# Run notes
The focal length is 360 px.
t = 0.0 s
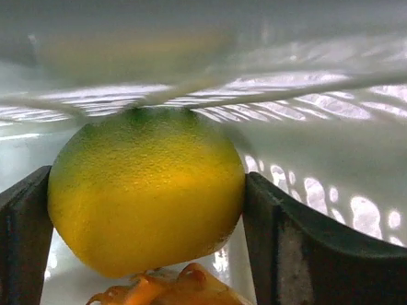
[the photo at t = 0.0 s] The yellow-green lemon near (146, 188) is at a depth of 11.6 centimetres.
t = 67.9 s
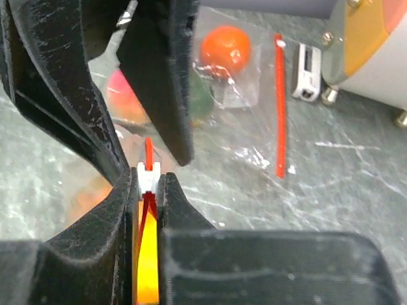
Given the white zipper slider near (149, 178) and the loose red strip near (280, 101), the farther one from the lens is the loose red strip.
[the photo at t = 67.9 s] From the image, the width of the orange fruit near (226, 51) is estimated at 7.4 centimetres.
